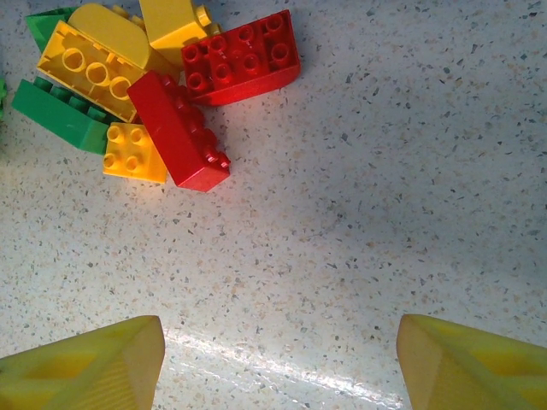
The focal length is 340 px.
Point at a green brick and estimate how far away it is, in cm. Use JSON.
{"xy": [60, 110], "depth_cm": 19.3}
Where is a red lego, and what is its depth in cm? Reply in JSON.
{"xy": [251, 60], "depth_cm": 17.2}
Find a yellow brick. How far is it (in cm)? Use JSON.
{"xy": [132, 157], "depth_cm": 18.8}
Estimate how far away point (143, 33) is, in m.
0.179
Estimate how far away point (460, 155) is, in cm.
16.2
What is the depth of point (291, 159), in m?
0.185
